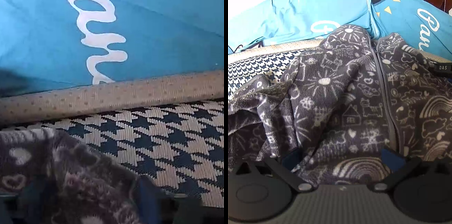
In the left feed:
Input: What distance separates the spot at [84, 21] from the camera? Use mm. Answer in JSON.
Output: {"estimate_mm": 231}
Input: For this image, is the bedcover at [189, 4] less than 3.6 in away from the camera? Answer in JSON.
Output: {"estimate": false}
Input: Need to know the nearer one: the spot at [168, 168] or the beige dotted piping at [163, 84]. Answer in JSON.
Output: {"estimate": "spot at [168, 168]"}
